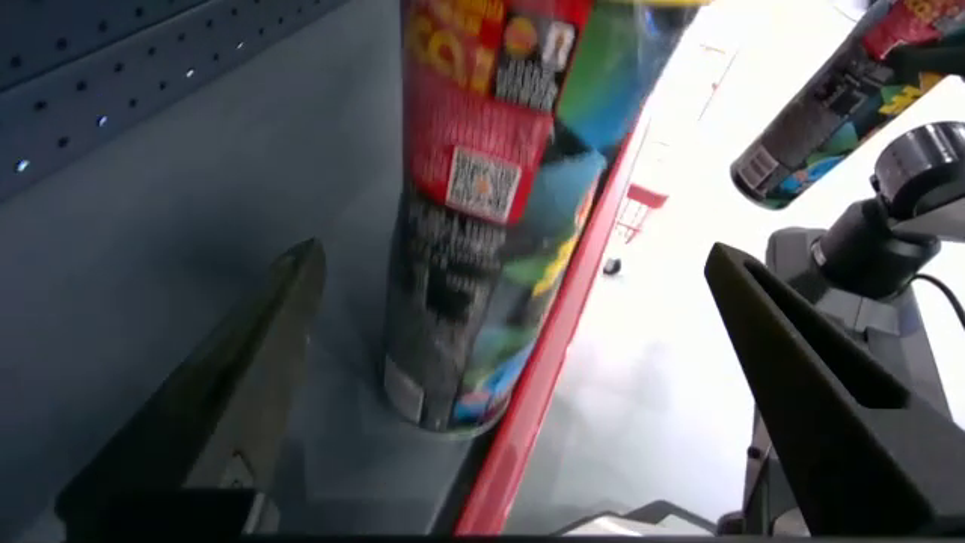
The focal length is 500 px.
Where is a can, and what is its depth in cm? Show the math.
Position in the image: (860, 92)
Edge pixels: (821, 68), (884, 124)
Span in pixels = sqrt((884 - 821)^2 + (124 - 68)^2) = 84 px
Real span: about 6.5 cm
Distance = focal length * real span / span in pixels = 500 * 6.5 / 84 = 38.7 cm
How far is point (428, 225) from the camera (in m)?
0.147
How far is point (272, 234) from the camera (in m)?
0.287
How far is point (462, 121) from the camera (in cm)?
12.0
